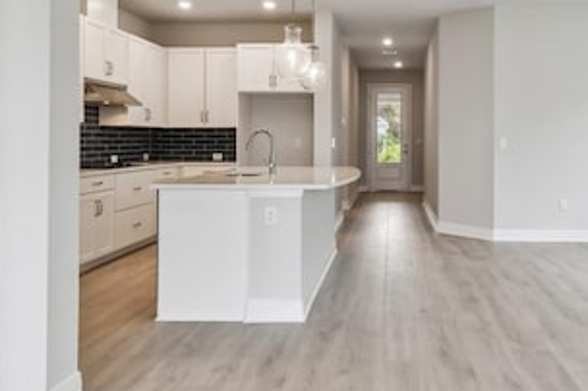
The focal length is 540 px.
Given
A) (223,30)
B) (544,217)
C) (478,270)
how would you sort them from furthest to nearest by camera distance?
1. (223,30)
2. (544,217)
3. (478,270)

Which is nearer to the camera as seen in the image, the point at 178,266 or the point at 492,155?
the point at 178,266

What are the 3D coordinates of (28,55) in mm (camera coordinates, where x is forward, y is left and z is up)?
(2257, 1023, 567)

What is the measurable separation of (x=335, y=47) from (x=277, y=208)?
3.87 m

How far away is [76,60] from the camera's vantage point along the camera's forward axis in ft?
8.07

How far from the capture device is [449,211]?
21.4 feet

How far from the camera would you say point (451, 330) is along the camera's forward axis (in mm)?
3276

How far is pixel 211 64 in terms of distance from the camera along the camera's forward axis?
22.1ft

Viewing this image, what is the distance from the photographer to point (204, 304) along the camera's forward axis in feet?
12.2

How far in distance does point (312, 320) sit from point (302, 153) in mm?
3927

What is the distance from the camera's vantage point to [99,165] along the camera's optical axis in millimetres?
6090

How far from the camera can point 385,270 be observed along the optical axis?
485cm

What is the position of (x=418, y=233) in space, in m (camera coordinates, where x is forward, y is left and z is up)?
(6.64, -1.59, -0.46)

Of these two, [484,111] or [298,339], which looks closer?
[298,339]

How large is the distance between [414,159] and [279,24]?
580 centimetres

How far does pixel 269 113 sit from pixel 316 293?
11.9 feet

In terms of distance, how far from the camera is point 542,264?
480 cm

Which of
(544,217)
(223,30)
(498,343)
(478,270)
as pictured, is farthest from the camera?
(223,30)

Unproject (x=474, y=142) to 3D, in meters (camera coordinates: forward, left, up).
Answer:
(6.11, -2.18, 0.64)

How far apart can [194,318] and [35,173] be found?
5.59 ft

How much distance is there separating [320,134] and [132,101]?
210cm

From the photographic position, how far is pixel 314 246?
4.09m
